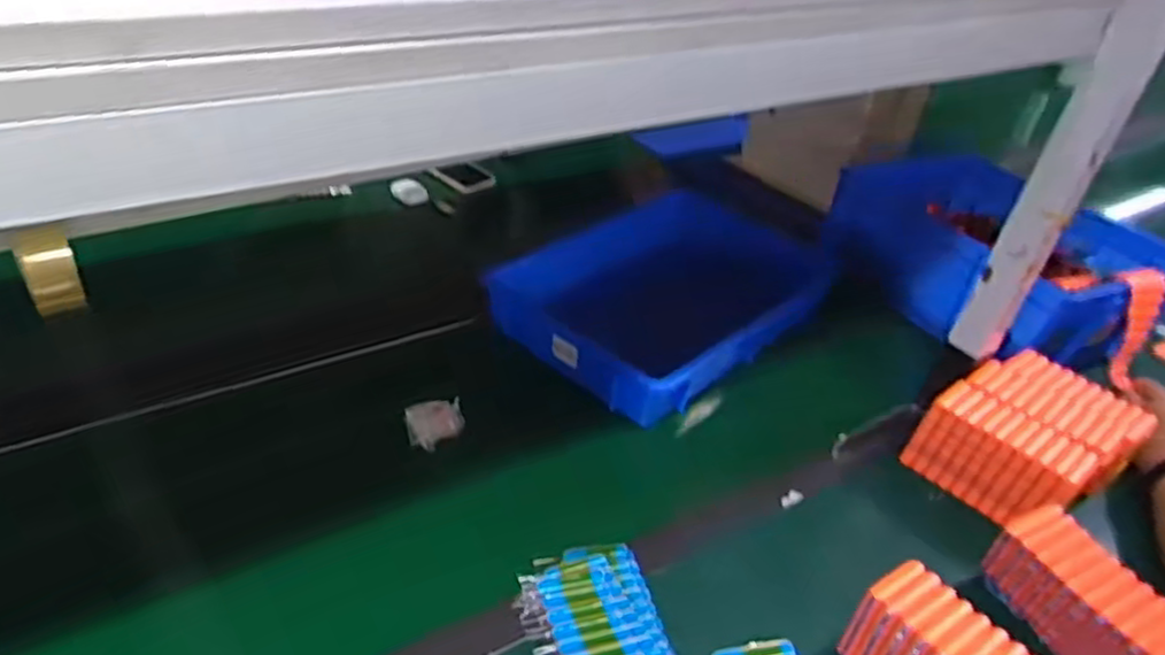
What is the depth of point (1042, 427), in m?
0.868
